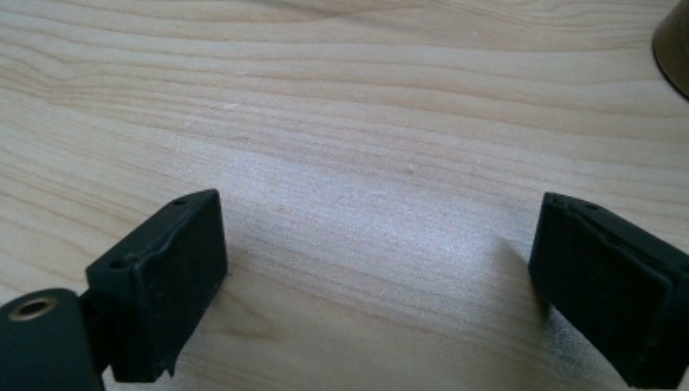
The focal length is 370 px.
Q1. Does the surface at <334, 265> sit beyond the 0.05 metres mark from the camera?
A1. Yes.

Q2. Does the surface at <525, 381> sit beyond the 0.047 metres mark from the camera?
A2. Yes.

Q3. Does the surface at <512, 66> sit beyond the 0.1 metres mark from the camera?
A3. Yes.

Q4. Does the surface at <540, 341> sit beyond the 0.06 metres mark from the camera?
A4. Yes.

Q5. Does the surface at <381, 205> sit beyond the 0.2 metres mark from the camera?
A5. No.

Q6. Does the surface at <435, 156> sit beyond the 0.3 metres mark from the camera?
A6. No.

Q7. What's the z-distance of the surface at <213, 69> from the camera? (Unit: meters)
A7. 0.133 metres.

